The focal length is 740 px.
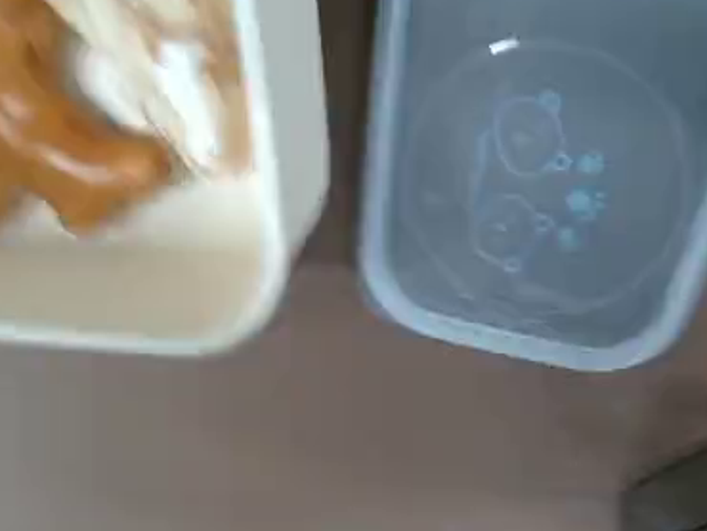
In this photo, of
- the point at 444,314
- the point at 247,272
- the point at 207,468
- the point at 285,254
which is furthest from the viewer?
the point at 207,468

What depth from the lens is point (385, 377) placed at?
28.8cm

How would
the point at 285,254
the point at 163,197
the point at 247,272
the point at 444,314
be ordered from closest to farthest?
the point at 285,254
the point at 247,272
the point at 163,197
the point at 444,314

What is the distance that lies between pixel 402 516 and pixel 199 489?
0.097 meters

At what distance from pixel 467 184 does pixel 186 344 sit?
110mm

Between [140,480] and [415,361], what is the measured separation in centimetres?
15.8

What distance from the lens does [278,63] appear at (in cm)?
15.2

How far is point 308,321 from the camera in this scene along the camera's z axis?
28.6 centimetres

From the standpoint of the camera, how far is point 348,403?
0.299m

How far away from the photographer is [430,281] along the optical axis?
26.2cm

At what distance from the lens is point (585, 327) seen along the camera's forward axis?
25.1 centimetres

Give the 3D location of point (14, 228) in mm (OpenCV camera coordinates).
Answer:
(-98, -10, 232)

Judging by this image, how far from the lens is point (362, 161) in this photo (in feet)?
0.819

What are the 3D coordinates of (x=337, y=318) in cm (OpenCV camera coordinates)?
(-0.6, 2.0, 28.1)

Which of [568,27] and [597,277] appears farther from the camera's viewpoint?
[597,277]

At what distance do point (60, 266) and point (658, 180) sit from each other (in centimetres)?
17.6

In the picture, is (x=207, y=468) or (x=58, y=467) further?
(x=58, y=467)

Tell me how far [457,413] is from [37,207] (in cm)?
16.1

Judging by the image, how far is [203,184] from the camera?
21.5 centimetres

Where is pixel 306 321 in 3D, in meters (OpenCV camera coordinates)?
(-0.017, 0.022, 0.286)

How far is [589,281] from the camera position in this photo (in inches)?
9.59

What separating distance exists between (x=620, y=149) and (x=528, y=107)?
3.1cm

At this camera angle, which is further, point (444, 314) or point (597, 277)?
point (444, 314)
